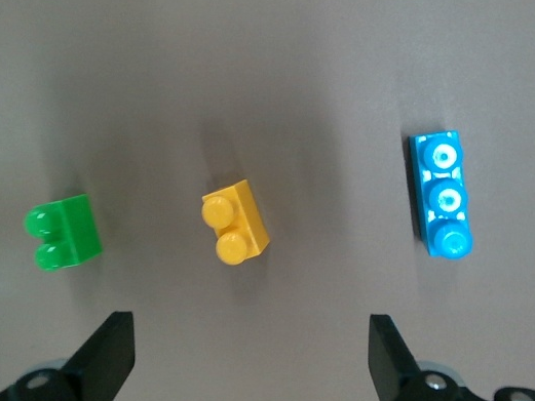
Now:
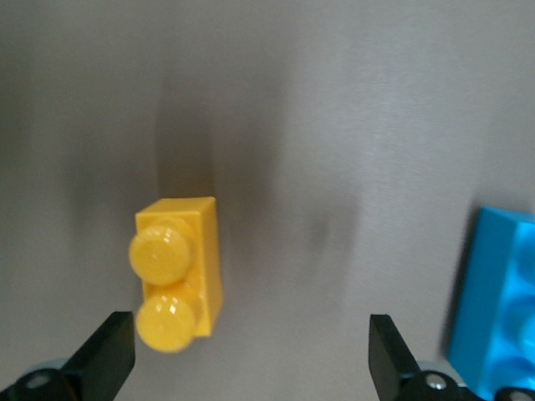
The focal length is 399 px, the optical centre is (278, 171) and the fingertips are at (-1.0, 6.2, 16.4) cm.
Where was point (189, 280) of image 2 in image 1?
[239, 224]
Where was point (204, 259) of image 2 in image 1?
[245, 212]
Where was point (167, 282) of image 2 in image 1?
[225, 225]
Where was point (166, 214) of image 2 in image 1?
[217, 192]
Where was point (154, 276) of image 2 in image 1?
[217, 223]
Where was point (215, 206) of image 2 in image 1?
[247, 185]
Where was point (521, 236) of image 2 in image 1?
[417, 144]
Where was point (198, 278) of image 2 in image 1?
[243, 222]
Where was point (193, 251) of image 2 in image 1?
[236, 207]
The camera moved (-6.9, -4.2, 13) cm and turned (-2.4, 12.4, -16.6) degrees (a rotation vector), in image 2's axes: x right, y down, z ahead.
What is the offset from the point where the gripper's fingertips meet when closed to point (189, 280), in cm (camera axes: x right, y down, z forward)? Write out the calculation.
Match in image 1: (239, 224)
Lens distortion: small
With the camera's turn undone = (239, 224) rotated by (2.4, -12.4, 16.6) degrees = (138, 183)
Parallax in y = 183 - 280 = -97 px
Pixels from centre = 183 - 171 = 12 px
Depth = (focal length · move down - pixels from centre · move ahead) / parallax = (399 · (-4.2) - 12 · 13) / (-97) = (-1675.8 - 156) / (-97) = -1831.8 / (-97) = 18.9 cm
Right of the camera = (x - centre x) · depth / focal length = (189 - 278) · 18.9 / 399 = -4.2 cm
Down from the camera = (y - centre y) · depth / focal length = (280 - 171) · 18.9 / 399 = 5.2 cm
From the fingertips = (right, down, depth) - fingertips = (-4.2, 5.2, 18.9) - (-1.0, 6.2, 16.4) = (-3.2, -1.0, 2.5) cm
Between the fingers? no
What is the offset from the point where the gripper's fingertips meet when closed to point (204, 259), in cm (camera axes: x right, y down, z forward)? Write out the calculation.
Match in image 1: (245, 212)
Lens distortion: small
With the camera's turn undone = (245, 212) rotated by (2.4, -12.4, 16.6) degrees = (148, 172)
Parallax in y = 172 - 259 = -87 px
Pixels from centre = 172 - 171 = 1 px
Depth = (focal length · move down - pixels from centre · move ahead) / parallax = (399 · (-4.2) - 1 · 13) / (-87) = (-1675.8 - 13) / (-87) = -1688.8 / (-87) = 19.4 cm
Right of the camera = (x - centre x) · depth / focal length = (204 - 278) · 19.4 / 399 = -3.6 cm
Down from the camera = (y - centre y) · depth / focal length = (259 - 171) · 19.4 / 399 = 4.3 cm
From the fingertips = (right, down, depth) - fingertips = (-3.6, 4.3, 19.4) - (-1.0, 6.2, 16.4) = (-2.6, -1.9, 3.0) cm
Between the fingers? no
